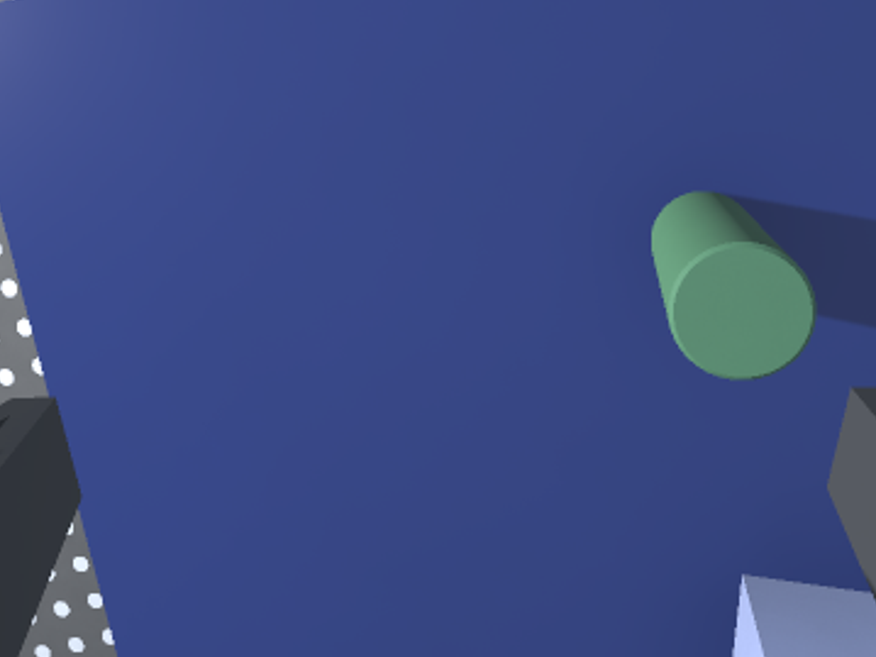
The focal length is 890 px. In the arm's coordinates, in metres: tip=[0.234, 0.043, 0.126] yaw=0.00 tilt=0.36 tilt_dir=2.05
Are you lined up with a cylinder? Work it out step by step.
Cylinder: at (730, 289)
Going straight down, the gripper lands at: (557, 194)
Gap right in the image ≈ 0.041 m
Gap up in the image ≈ -0.009 m
Image right, in the arm's axes = (cos(yaw), sin(yaw)) = (cos(0.00), sin(0.00)) = (1.000, 0.000)
Image up, in the arm's axes = (-sin(yaw), cos(yaw)) = (0.000, 1.000)
Move = gap right * image right + gap up * image up = 0.041 * (1.000, 0.000) + (-0.009) * (0.000, 1.000) = (0.041, -0.009) m
New position = tip + move = (0.234, 0.043) + (0.041, -0.009) = (0.275, 0.034) m
Distance to move = sqrt(0.041^2 + (-0.009)^2) = 0.042 m
Lined up (within 0.02 m)? 0.042 >= 0.02, so no
